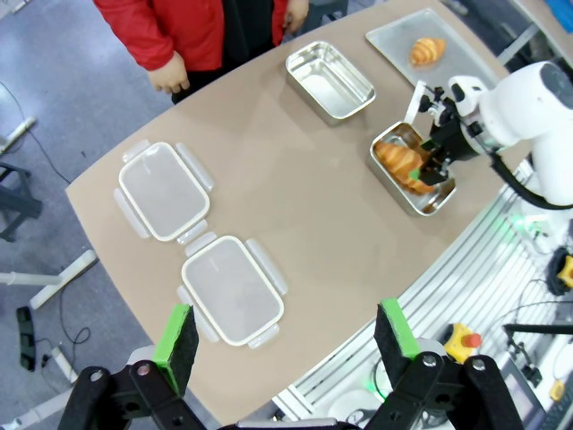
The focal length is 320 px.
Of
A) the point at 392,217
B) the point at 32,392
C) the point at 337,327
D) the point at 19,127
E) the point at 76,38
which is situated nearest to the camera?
the point at 337,327

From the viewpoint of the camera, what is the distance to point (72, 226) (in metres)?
1.44

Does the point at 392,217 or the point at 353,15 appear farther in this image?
the point at 353,15

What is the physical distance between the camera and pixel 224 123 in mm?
647

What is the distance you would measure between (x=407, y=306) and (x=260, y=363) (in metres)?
0.40

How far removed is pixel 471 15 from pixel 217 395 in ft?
9.43

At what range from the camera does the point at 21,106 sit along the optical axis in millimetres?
1517

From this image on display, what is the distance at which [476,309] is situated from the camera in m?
0.77

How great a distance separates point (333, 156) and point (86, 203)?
526mm

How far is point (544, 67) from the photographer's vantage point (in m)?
0.27

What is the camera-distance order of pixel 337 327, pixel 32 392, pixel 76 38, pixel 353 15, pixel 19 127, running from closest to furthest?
pixel 337 327, pixel 353 15, pixel 32 392, pixel 19 127, pixel 76 38

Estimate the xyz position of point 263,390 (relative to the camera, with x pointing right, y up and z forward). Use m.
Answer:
(-0.043, -0.321, 0.555)

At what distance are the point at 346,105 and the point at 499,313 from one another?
72.2cm

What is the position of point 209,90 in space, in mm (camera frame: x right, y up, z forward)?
(-169, 284, 659)

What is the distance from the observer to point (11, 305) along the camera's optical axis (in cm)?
130.6

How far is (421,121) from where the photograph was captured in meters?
0.70

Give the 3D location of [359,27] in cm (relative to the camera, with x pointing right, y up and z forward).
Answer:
(19.3, 50.8, 73.9)

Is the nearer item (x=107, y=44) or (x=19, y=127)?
(x=19, y=127)

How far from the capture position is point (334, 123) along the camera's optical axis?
0.65 meters

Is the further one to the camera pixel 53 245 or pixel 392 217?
pixel 53 245

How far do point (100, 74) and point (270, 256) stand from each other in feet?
5.79

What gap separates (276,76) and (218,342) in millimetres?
570

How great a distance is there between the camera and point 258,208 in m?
0.62
